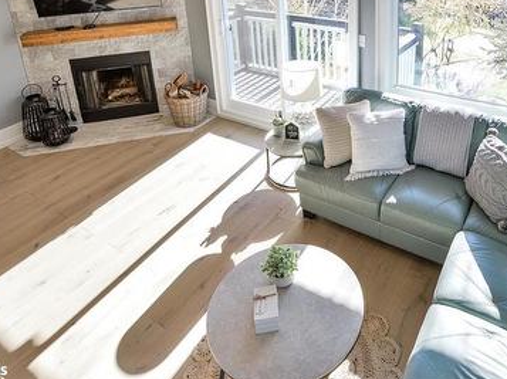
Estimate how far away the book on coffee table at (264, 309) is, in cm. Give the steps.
Edge pixels: (266, 285), (265, 333)
Actual size ≈ 22.9 cm
Size in the image = √((266 - 265)² + (333 - 285)²) = 48 px
Focal length ≈ 470 px
Depth = focal length · actual size / size in the image = 470 · 22.9 / 48 = 224.2 cm
